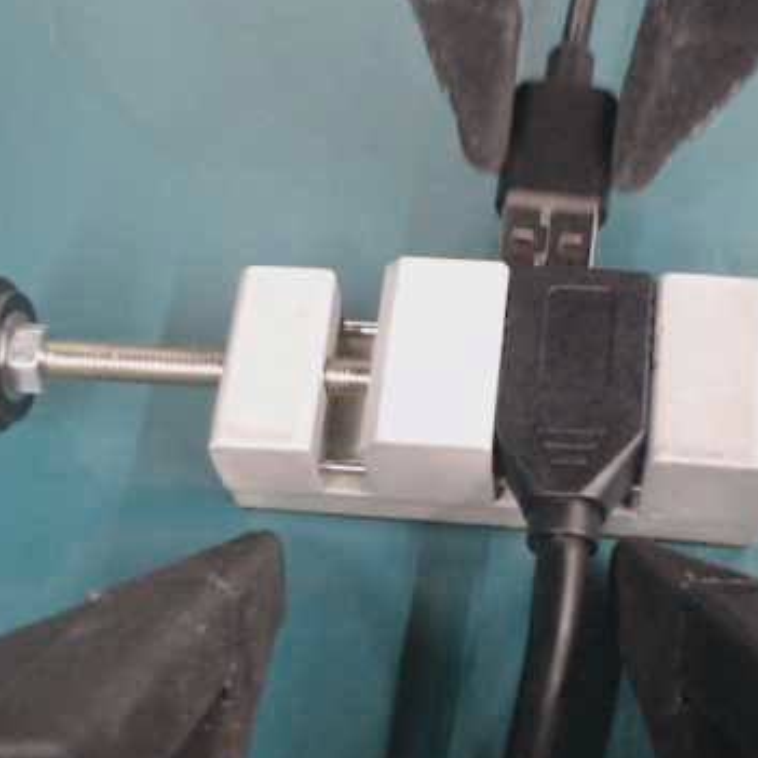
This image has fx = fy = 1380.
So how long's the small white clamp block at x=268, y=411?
2.8 centimeters

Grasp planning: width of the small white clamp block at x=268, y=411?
1.2 centimeters

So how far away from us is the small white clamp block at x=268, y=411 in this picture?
16.4 centimeters

